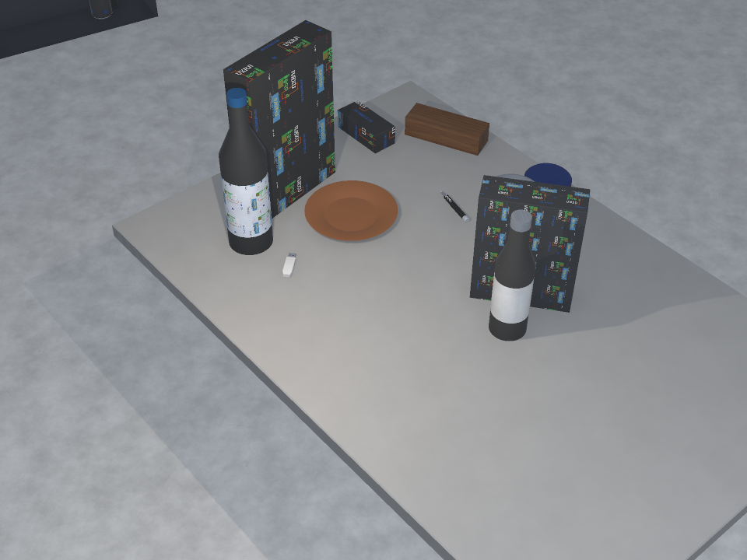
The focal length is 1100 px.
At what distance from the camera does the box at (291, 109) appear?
6.0ft.
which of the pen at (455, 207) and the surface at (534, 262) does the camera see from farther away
The pen at (455, 207).
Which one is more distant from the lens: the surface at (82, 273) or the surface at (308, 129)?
The surface at (82, 273).
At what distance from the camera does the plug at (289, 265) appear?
6.0ft.
